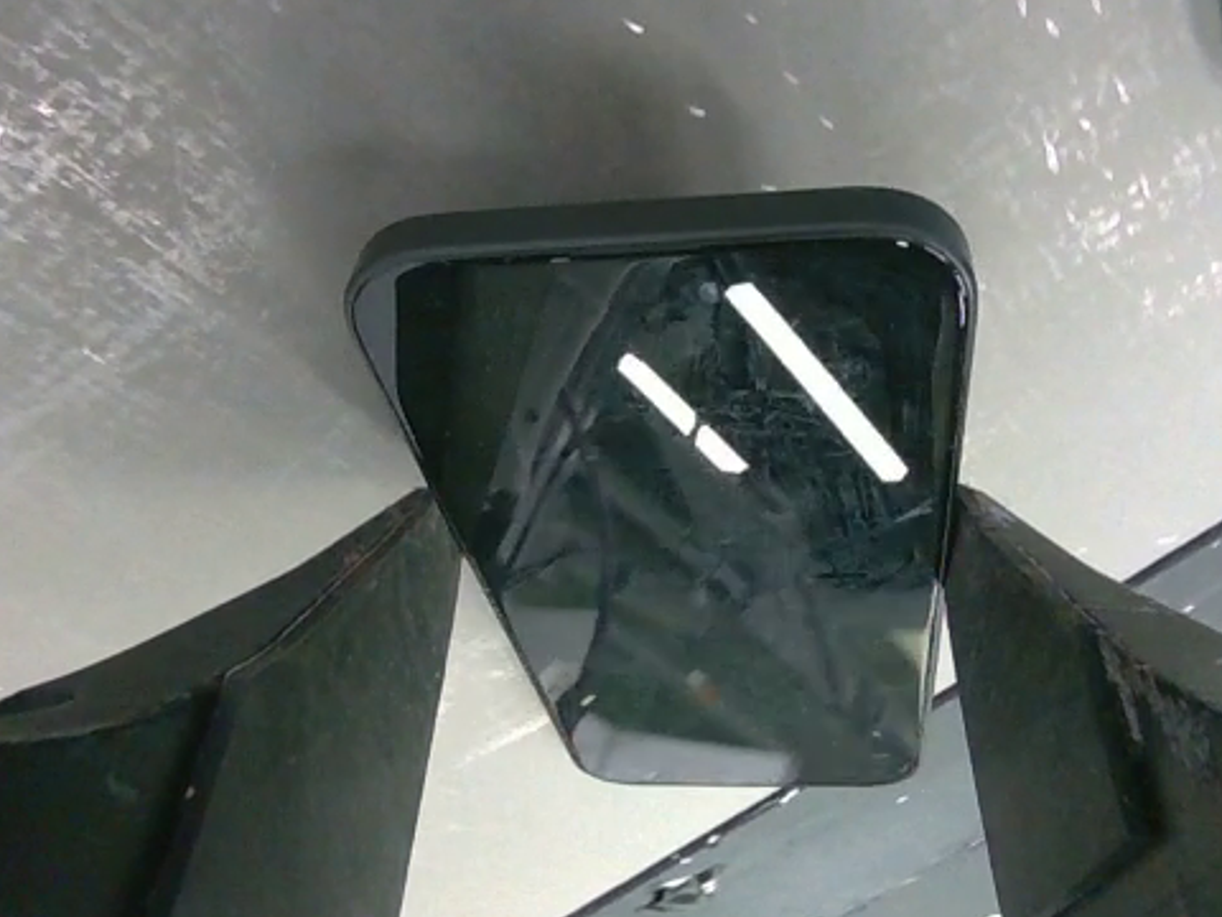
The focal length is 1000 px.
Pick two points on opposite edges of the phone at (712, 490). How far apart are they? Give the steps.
Physical span ≈ 6.9 cm
Edges: (436, 497), (952, 484)
Span in pixels = √((952 − 436)² + (497 − 484)²) = 516 px
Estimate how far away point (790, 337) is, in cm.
11.2
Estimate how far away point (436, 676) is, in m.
0.13
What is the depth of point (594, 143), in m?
0.13
